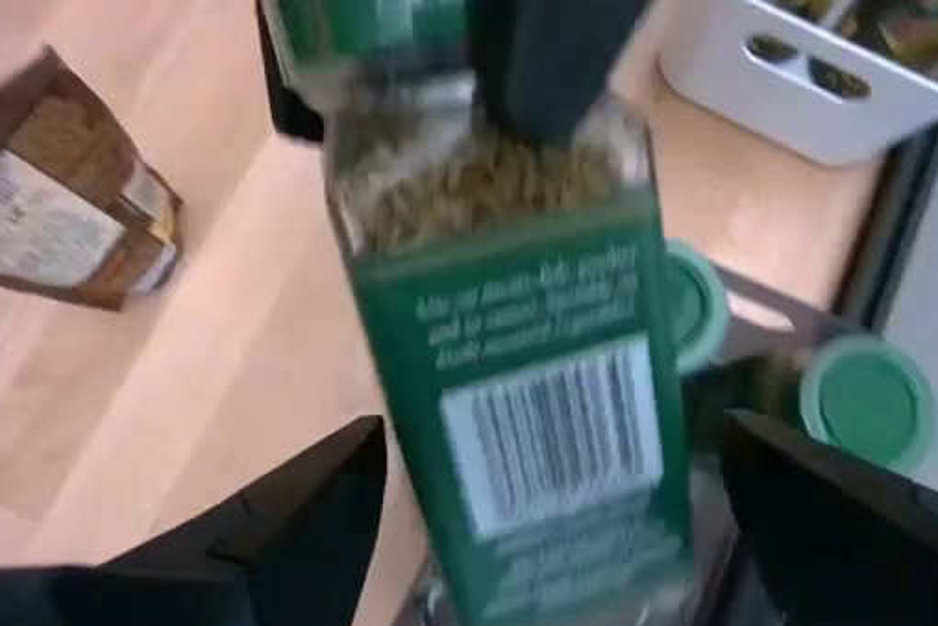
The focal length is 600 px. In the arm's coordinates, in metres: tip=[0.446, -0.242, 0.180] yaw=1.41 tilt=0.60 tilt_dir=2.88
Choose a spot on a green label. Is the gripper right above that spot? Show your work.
Green label: at (531, 400)
Going straight down, the gripper lands at: (547, 439)
Gap right in the picture ≈ -0.008 m
Gap up in the picture ≈ 0.003 m
Picture right, in the arm's axes = (cos(yaw), sin(yaw)) = (cos(1.41), sin(1.41)) = (0.160, 0.987)
Picture up, in the arm's axes = (-sin(yaw), cos(yaw)) = (-0.987, 0.160)
Move = gap right × picture right + gap up × picture up = -0.008 × (0.160, 0.987) + 0.003 × (-0.987, 0.160) = (-0.004, -0.007) m
Goal = tip + move = (0.446, -0.242) + (-0.004, -0.007) = (0.442, -0.249) m
Length of the move = √((-0.004)² + (-0.007)²) = 0.008 m
Lined up (within 0.02 m)? 0.008 < 0.02, so yes
